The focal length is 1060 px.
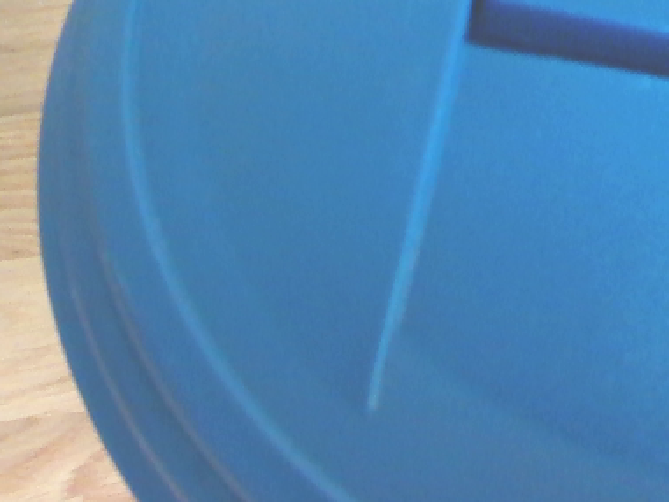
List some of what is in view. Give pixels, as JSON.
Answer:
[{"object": "round blue lid", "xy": [424, 281]}]

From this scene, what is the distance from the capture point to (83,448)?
0.30 meters

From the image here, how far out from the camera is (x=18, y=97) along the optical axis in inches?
13.52

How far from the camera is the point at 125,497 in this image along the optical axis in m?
0.30

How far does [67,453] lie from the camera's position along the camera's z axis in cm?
30.3

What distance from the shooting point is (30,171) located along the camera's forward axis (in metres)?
0.33
